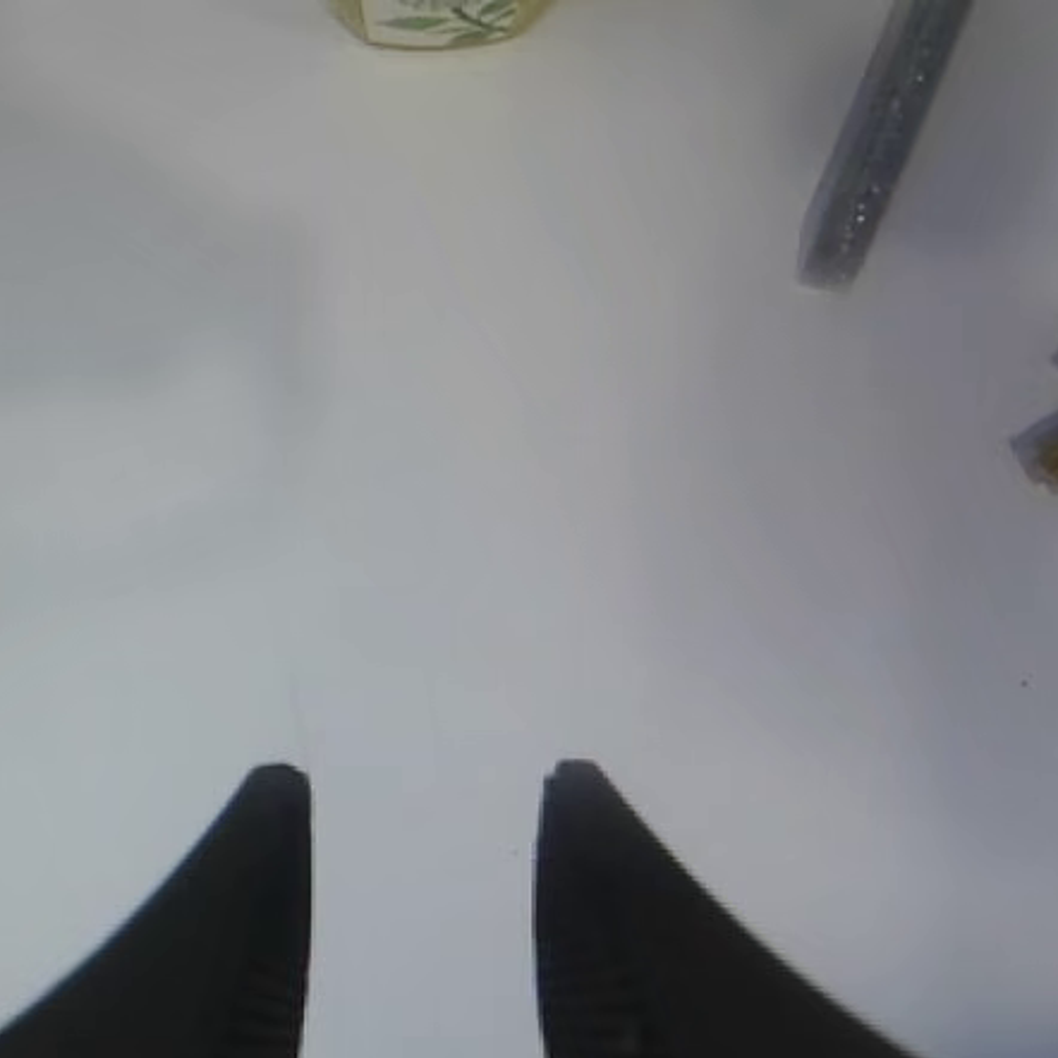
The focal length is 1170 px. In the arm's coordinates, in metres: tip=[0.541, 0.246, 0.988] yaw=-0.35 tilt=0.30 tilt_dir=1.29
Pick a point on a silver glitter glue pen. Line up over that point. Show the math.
Silver glitter glue pen: at (920, 37)
Where the gripper would land: (432, 604)
Error right in the picture ≈ 0.129 m
Error up in the picture ≈ 0.156 m
Picture right, in the arm's axes = (cos(yaw), sin(yaw)) = (cos(-0.35), sin(-0.35)) = (0.939, -0.343)
Picture up, in the arm's axes = (-sin(yaw), cos(yaw)) = (0.343, 0.939)
Move = error right * picture right + error up * picture up = 0.129 * (0.939, -0.343) + 0.156 * (0.343, 0.939) = (0.175, 0.102) m
Target = tip + move = (0.541, 0.246) + (0.175, 0.102) = (0.716, 0.348) m
Length of the move = sqrt(0.175^2 + 0.102^2) = 0.203 m
Already lined up (within 0.02 m)? 0.203 >= 0.02, so no
